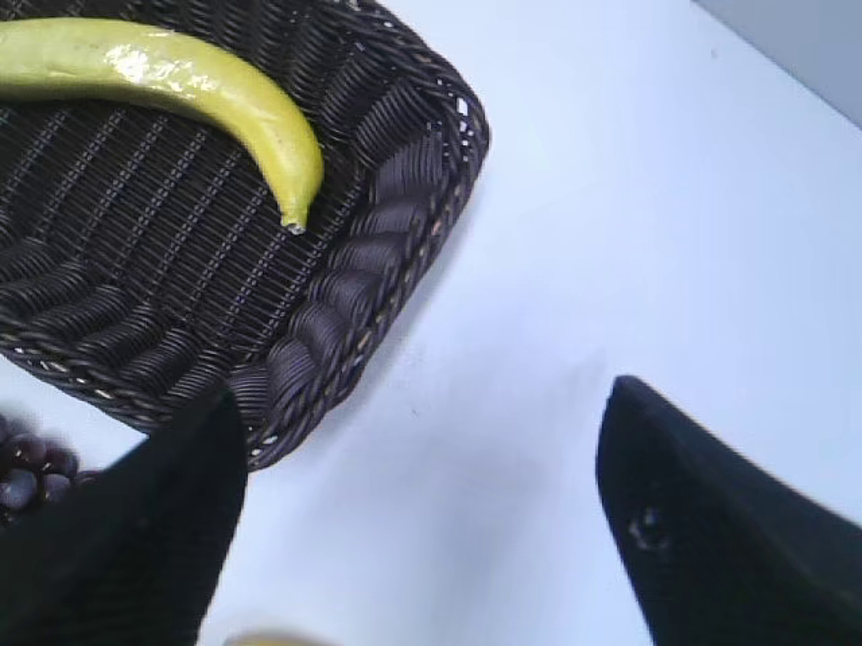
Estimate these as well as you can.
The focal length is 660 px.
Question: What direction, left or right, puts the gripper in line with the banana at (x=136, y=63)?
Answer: Left, judging by the image.

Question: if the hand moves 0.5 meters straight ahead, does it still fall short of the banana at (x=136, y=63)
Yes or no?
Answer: No

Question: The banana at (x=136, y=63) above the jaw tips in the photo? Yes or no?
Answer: Yes.

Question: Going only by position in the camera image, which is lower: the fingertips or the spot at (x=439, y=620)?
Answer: In the camera image, the spot at (x=439, y=620) appears lower than the fingertips.

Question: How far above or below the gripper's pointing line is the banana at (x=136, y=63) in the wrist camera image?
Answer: 0.043 meters up.

